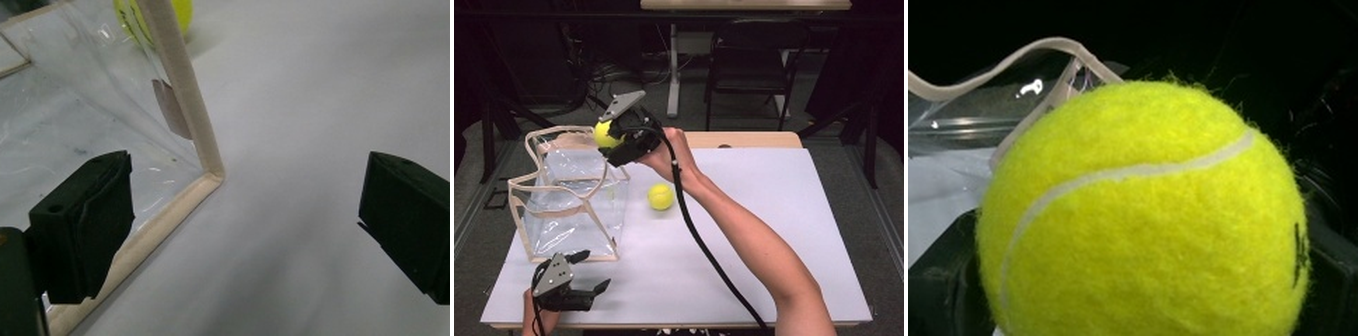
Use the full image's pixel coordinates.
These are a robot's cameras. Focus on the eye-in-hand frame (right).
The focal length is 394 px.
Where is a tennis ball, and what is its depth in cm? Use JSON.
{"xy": [1142, 244], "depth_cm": 5.7}
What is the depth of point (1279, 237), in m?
0.062
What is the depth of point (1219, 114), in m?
0.067
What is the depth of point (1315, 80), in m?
1.436
